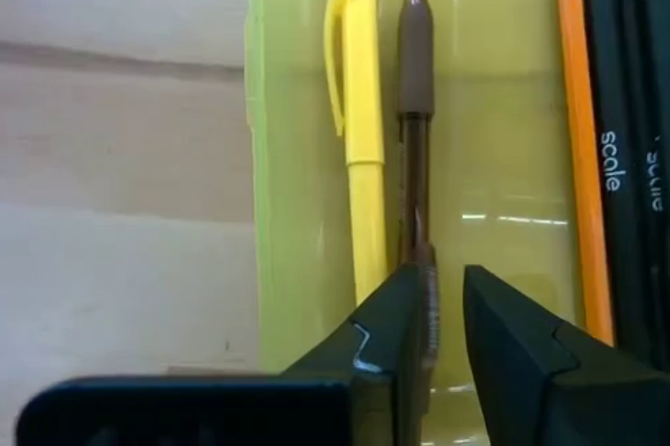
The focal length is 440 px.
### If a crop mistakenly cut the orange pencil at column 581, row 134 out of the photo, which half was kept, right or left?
left

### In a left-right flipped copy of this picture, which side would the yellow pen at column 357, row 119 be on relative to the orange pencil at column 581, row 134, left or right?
right

